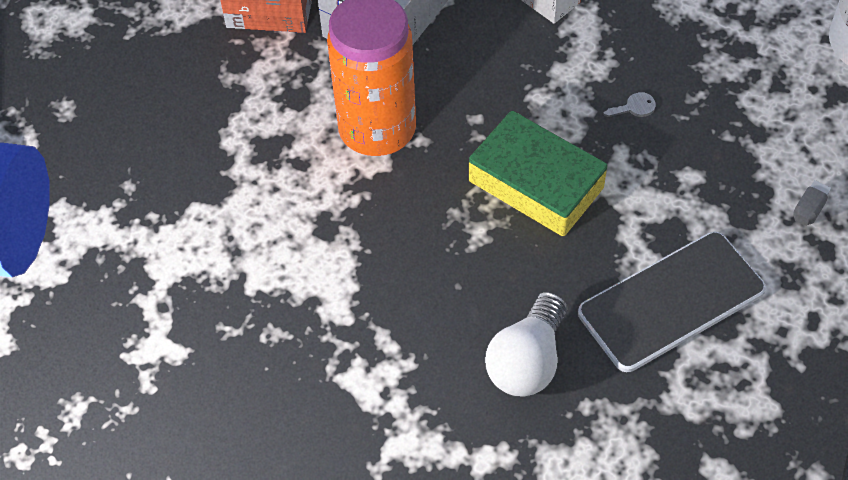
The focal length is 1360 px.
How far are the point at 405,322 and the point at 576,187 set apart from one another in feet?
0.597

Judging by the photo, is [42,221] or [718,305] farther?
[718,305]

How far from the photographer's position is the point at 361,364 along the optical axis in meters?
1.085

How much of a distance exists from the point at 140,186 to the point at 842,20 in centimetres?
64.1

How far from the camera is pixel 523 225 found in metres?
1.153

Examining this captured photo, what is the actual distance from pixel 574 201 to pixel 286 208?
0.247 m

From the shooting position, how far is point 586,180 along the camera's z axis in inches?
44.66

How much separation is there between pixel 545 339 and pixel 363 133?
0.253 metres

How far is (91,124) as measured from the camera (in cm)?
122.1

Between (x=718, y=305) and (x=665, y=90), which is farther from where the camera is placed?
(x=665, y=90)

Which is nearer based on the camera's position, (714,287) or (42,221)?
(42,221)

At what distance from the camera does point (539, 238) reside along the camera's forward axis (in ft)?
3.758

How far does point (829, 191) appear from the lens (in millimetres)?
1151

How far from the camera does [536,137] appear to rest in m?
1.159

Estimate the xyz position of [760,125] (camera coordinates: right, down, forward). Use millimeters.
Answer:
(298, -102, 1204)

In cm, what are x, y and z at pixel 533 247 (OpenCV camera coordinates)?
(9.2, 0.6, 114.1)

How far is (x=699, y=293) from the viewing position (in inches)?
43.45
